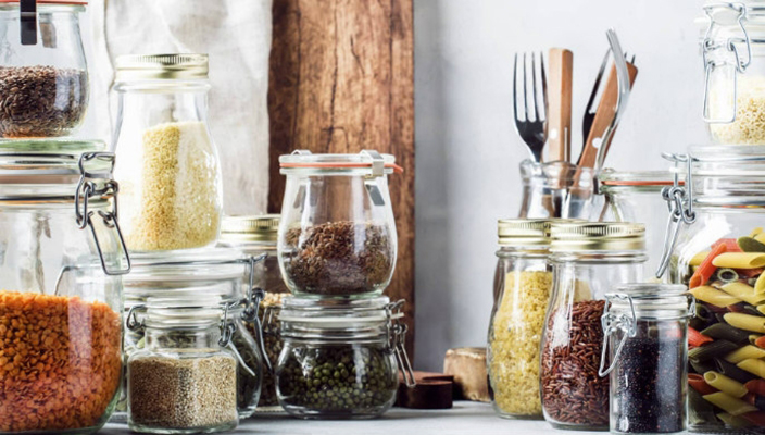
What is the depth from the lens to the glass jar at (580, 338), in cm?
137.8
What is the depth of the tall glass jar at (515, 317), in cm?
145.8
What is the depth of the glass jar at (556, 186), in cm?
155.8
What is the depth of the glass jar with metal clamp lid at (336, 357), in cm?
145.4
